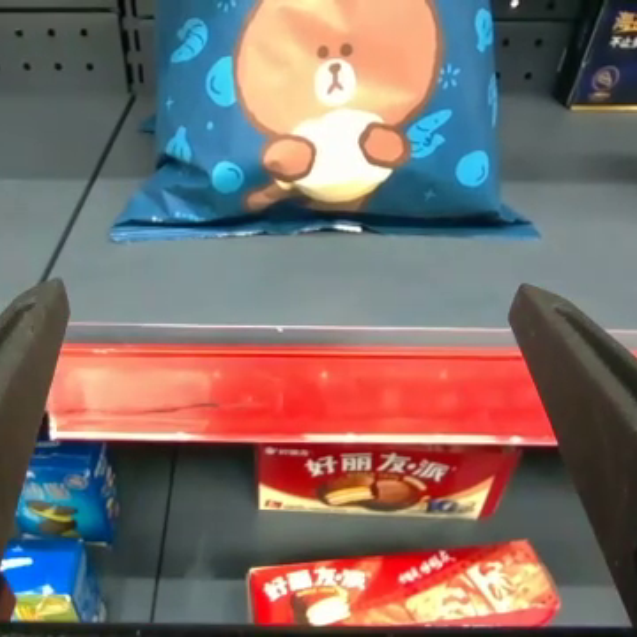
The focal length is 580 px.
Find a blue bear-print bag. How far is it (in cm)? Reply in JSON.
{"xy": [328, 96], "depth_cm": 24.5}
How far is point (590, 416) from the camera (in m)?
0.095
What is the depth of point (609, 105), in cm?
42.3
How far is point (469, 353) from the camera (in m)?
0.230
